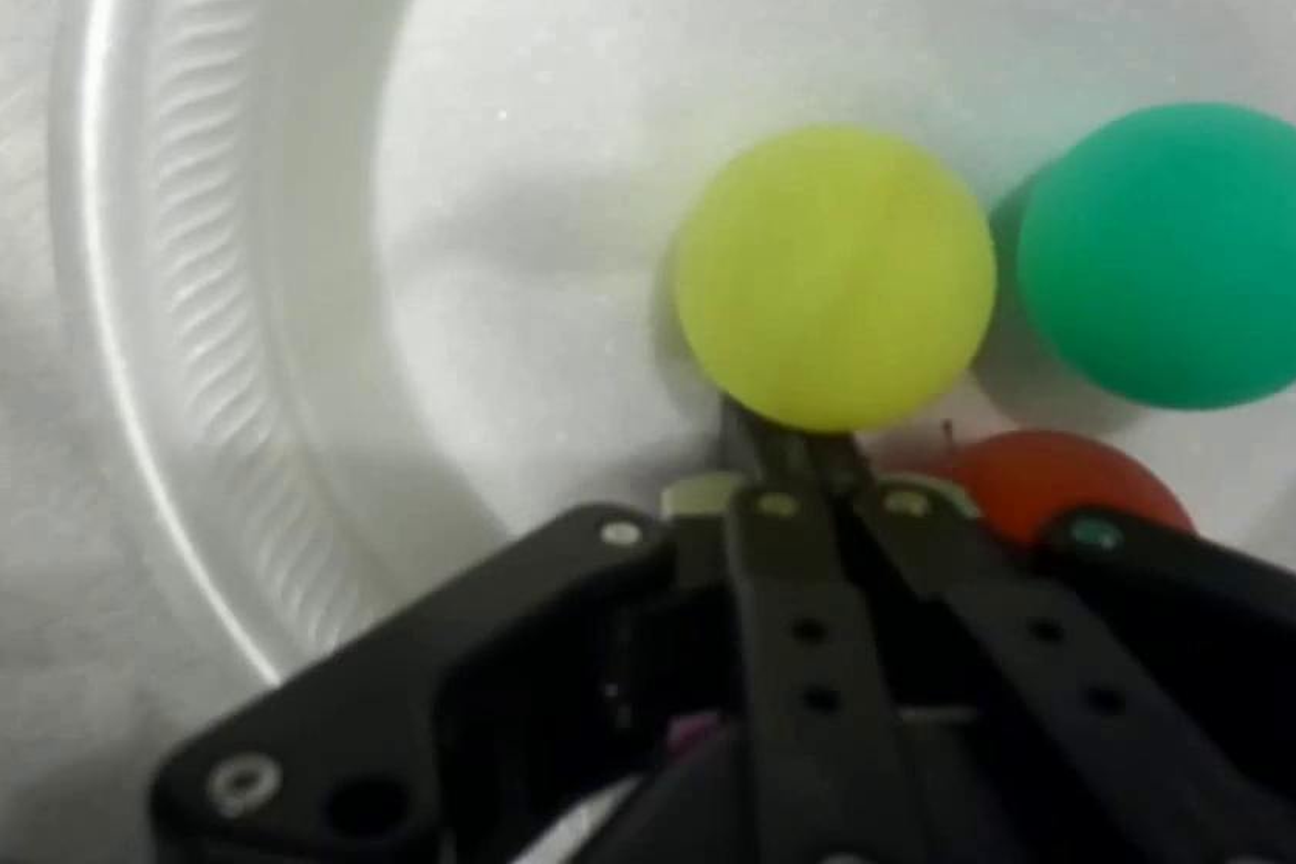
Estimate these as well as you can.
Q1. Would a gripper starting at the right edge of the image have more or less risk of hitting the red ball near (1033, 474) than one at the left edge?
A1. More

Q2. If the camera were pointing due south, would the green ball near (1193, 234) be east or west of the yellow ball near (835, 254)?
A2. West

Q3. Which direction, right or left, in the image should the yellow ball near (835, 254) be carried to place it onto the green ball near (1193, 234)?
A3. Right

Q4. Reading the picture as a north-up map, is the green ball near (1193, 234) further north than the red ball near (1033, 474)?
A4. Yes

